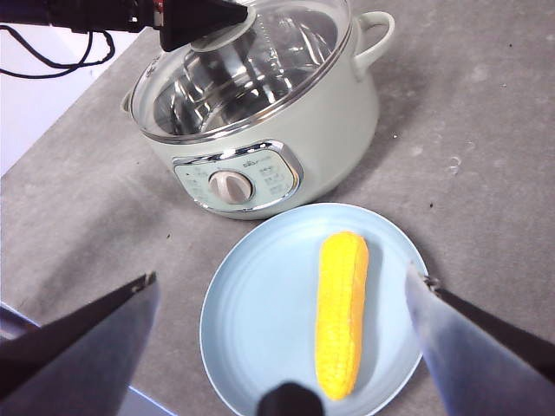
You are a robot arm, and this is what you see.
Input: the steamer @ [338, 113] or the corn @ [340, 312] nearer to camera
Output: the corn
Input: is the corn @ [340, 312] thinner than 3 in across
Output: yes
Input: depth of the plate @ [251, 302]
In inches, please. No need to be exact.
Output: ~15 in
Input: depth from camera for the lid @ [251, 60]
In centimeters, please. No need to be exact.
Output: ~49 cm
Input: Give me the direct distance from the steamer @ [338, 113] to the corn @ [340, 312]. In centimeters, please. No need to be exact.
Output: ~17 cm
